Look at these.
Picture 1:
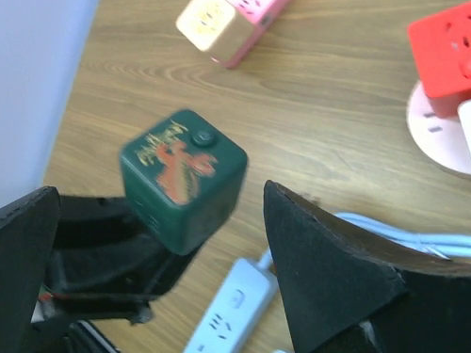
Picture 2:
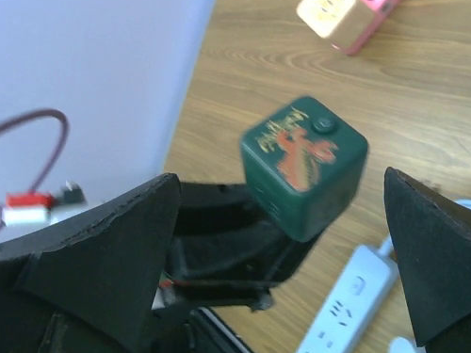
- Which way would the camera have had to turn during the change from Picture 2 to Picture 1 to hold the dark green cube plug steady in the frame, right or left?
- left
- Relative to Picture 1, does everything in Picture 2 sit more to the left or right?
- right
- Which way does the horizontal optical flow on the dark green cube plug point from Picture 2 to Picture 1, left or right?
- left
